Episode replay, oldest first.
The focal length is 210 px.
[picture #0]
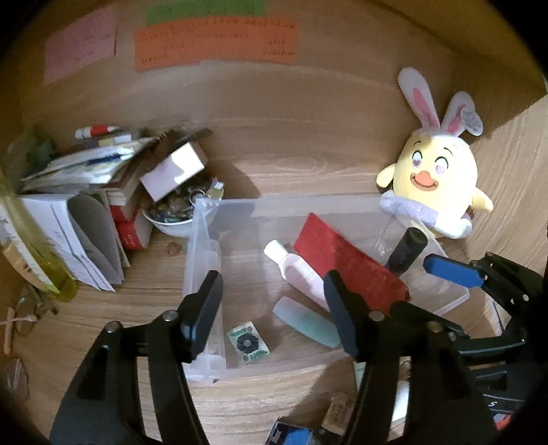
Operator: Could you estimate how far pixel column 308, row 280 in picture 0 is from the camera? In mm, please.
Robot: 215
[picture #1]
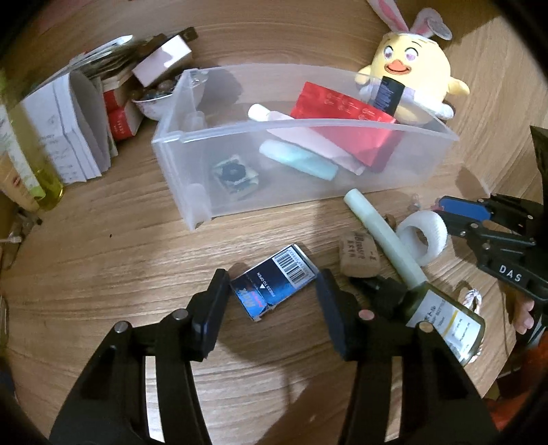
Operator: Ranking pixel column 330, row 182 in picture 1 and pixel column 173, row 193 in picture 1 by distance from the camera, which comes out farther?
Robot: pixel column 330, row 182 in picture 1
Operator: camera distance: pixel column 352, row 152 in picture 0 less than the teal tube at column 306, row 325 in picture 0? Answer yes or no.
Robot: no
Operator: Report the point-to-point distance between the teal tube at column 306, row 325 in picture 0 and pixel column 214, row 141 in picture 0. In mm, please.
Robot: 251
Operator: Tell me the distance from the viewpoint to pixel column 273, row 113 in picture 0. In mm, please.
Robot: 258
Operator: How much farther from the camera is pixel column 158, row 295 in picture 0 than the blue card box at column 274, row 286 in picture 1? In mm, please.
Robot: 78
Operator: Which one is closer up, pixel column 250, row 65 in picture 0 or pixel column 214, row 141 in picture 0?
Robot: pixel column 250, row 65 in picture 0
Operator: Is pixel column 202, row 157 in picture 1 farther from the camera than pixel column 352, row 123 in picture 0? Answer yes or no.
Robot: no
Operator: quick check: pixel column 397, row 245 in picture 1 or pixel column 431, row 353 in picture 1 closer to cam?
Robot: pixel column 431, row 353 in picture 1
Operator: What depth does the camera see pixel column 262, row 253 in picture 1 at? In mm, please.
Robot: 141
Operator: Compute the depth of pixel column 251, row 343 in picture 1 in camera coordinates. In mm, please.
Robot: 105
